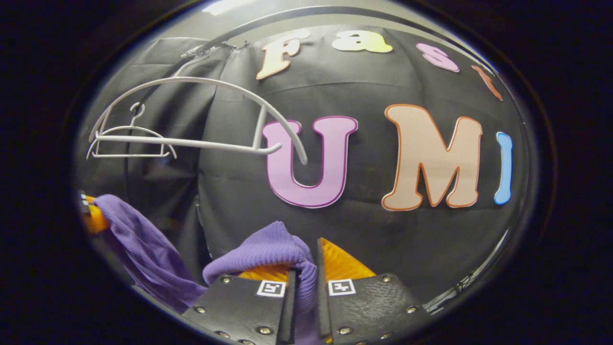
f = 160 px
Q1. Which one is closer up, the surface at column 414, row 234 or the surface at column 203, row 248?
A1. the surface at column 414, row 234

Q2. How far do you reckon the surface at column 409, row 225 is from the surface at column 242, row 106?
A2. 28.6 inches

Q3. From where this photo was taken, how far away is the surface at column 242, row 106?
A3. 19.6 inches

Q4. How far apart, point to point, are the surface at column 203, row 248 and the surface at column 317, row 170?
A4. 26.5 inches

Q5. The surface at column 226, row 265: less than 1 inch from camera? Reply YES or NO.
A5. NO

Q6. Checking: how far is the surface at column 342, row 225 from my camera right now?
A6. 16.0 inches

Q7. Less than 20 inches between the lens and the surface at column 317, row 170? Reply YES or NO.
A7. YES

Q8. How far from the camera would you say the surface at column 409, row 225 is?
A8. 13.3 inches

